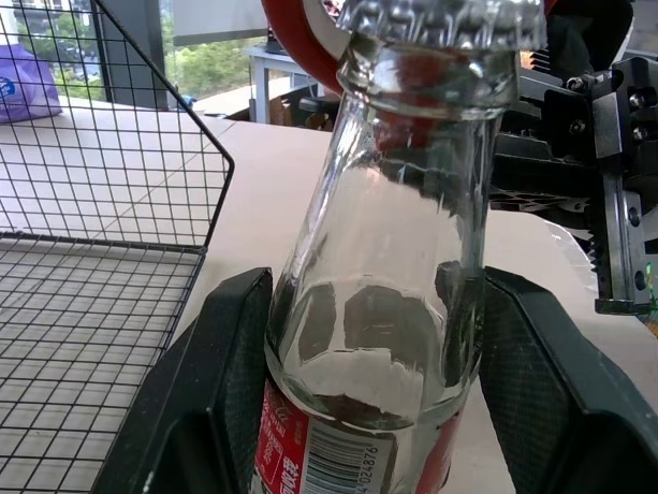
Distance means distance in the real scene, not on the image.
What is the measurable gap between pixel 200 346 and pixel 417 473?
5.8 centimetres

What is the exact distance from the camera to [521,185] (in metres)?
0.130

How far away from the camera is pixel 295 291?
0.286ft

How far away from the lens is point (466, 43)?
6.5 centimetres

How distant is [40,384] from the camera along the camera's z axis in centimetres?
19.4

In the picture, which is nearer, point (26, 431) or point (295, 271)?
point (295, 271)

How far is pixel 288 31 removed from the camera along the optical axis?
72mm

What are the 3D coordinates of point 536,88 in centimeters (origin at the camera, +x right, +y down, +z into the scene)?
(6.5, -5.0, 13.3)

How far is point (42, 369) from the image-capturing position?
0.660 feet

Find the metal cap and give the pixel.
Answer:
(440,19)

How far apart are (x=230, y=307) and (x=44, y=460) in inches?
5.77

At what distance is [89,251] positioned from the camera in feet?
0.941

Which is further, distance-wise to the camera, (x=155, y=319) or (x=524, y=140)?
(x=155, y=319)

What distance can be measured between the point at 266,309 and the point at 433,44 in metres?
0.062

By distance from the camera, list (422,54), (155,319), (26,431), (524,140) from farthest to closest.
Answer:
(155,319)
(26,431)
(524,140)
(422,54)

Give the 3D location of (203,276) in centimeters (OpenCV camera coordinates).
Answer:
(-8.1, 1.9, 27.3)

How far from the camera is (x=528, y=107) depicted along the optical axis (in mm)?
135

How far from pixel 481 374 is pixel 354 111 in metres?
0.061
